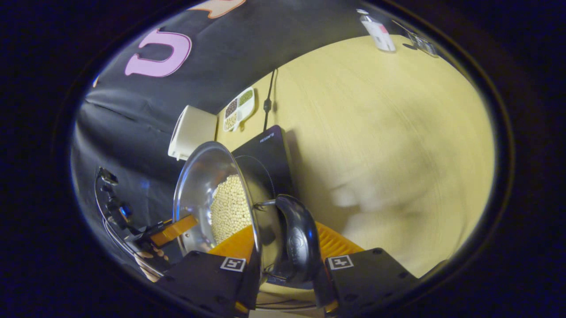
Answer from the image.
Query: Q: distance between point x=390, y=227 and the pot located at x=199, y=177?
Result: Somewhere around 14 in.
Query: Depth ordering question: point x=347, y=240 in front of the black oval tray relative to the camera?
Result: I don't see the black oval tray anywhere in the frame.
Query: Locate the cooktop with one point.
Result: x=269, y=150
